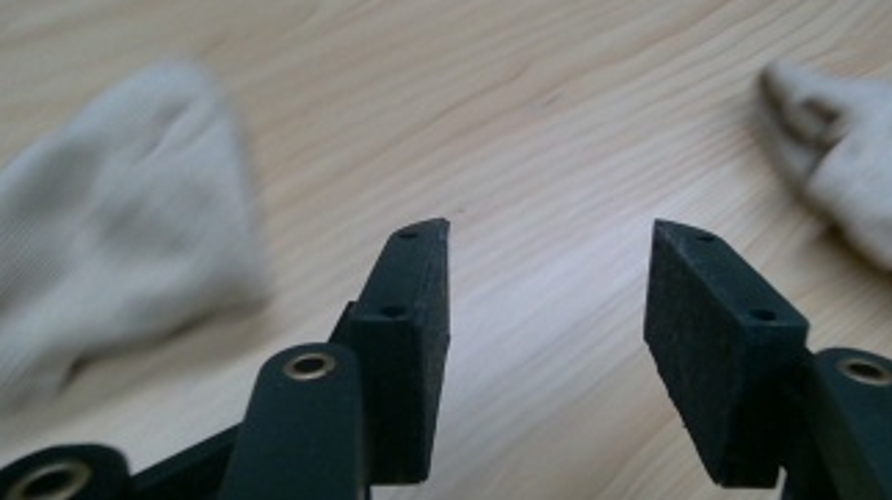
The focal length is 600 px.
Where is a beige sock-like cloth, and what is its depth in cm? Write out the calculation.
Location: (98, 250)
Endpoints: (27, 151), (113, 348)
Span in the image = √((113 − 27)² + (348 − 151)²) = 215 px
Real span ≈ 5.3 cm
Depth = focal length × real span / span in the image = 600 × 5.3 / 215 = 14.8 cm
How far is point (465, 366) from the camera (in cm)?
16.7
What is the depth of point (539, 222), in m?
0.199
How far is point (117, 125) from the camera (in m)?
0.197
